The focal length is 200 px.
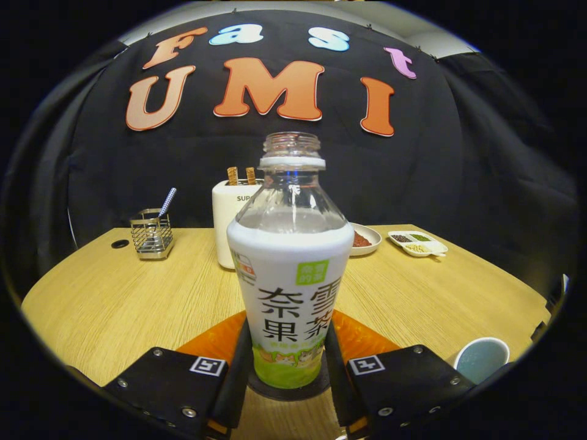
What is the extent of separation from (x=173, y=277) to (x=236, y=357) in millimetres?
258

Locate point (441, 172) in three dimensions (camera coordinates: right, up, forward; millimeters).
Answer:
(696, 267, 726)

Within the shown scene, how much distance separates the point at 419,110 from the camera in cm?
62.7

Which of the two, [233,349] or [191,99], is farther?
[191,99]

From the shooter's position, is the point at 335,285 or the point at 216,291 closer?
the point at 335,285

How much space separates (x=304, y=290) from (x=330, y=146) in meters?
0.61

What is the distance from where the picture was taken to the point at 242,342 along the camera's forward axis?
9.0 cm

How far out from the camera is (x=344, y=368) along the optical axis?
63 millimetres

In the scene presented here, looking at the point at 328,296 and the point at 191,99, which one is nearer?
the point at 328,296

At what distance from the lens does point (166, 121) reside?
0.46 metres

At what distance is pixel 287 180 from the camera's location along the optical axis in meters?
0.08

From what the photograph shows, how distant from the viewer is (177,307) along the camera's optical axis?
20.7cm

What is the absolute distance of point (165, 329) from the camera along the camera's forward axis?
0.17 m

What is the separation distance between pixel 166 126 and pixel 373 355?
0.72 metres

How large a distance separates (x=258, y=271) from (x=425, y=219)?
3.055 feet

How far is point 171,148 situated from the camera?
19.57 inches

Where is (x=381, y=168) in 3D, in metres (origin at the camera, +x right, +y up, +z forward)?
(0.316, 0.213, 0.654)
